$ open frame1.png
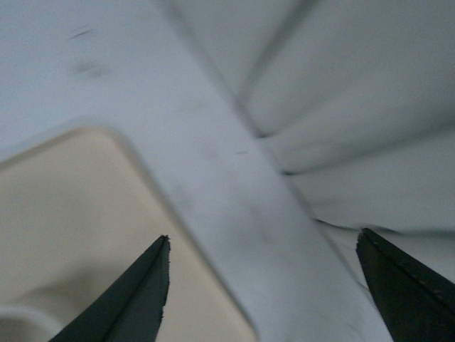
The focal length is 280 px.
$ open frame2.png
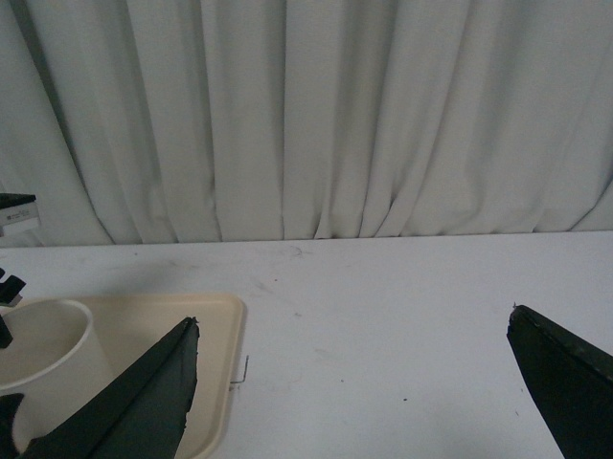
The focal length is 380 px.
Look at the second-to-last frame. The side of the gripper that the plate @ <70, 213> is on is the left.
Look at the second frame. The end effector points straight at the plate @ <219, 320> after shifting 5 in to the left and 10 in down.
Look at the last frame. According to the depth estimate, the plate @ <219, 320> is 18 in from the camera.
